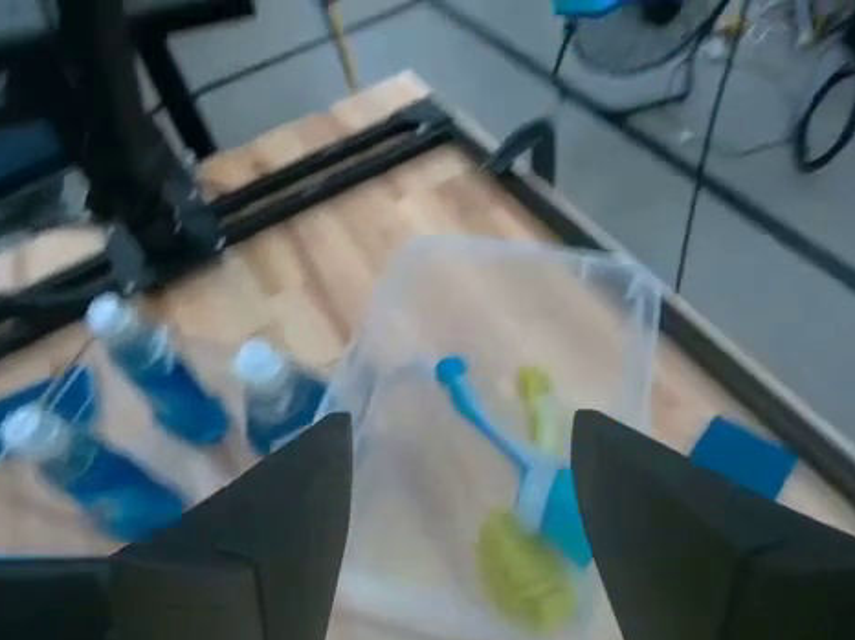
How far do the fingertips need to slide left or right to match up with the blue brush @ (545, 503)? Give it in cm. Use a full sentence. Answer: The left-right offset of the blue brush @ (545, 503) with respect to the end effector is 5.8 centimetres to the right.
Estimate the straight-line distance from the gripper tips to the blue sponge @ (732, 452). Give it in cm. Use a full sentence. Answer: The Euclidean distance from the gripper fingertips to the blue sponge @ (732, 452) is 42.7 centimetres.
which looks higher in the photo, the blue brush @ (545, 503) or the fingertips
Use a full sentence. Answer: The fingertips are higher in the photo.
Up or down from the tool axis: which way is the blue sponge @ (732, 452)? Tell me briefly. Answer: It's down.
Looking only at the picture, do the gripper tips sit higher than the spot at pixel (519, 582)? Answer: Yes.
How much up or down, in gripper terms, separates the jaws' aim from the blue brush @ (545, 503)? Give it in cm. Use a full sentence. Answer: Seen from the wrist camera, the blue brush @ (545, 503) sits off the gripper axis vertically, at 13.1 centimetres down.
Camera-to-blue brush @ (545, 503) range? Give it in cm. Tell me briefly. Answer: The scene depth at the blue brush @ (545, 503) is 30.2 centimetres.
